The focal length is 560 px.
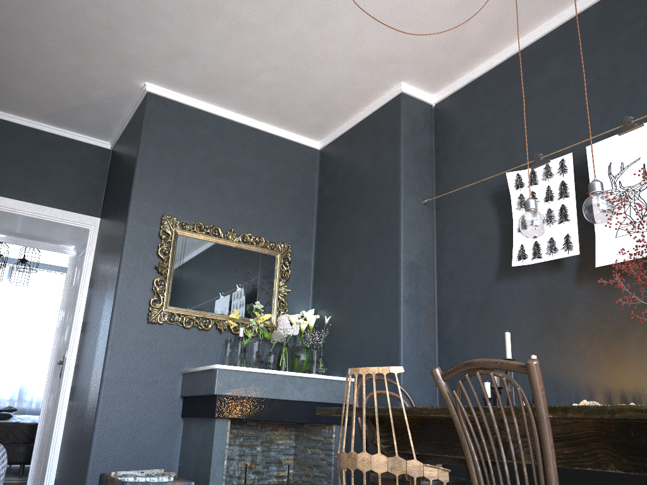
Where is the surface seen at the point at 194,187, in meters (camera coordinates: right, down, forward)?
(-0.95, -0.48, 4.15)

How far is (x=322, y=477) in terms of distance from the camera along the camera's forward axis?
12.1 ft

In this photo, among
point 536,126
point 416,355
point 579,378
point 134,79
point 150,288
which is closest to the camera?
point 579,378

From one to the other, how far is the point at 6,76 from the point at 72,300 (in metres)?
2.16

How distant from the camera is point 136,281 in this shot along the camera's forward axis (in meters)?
3.76

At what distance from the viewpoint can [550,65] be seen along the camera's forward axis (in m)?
3.28

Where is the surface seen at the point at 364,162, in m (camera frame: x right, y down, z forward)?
(0.31, -0.67, 4.22)

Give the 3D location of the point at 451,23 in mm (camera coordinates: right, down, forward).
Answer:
(771, -1373, 3376)

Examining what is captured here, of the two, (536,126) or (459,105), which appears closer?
(536,126)

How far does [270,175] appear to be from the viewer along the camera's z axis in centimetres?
454

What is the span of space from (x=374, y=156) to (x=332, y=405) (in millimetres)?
1797

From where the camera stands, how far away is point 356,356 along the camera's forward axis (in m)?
3.82

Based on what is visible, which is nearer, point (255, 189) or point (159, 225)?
point (159, 225)

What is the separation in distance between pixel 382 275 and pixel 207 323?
127cm

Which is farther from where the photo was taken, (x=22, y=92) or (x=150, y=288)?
(x=22, y=92)

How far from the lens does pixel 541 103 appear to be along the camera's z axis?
3.28 metres

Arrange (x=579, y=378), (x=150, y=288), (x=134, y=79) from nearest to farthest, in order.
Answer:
(x=579, y=378) < (x=150, y=288) < (x=134, y=79)

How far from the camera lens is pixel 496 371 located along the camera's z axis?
4.29 ft

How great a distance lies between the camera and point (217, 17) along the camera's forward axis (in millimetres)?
3414

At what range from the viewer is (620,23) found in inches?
116

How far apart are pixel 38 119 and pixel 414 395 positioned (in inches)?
149

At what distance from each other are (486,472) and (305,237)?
3.32 metres

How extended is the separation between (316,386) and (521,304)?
4.54 feet
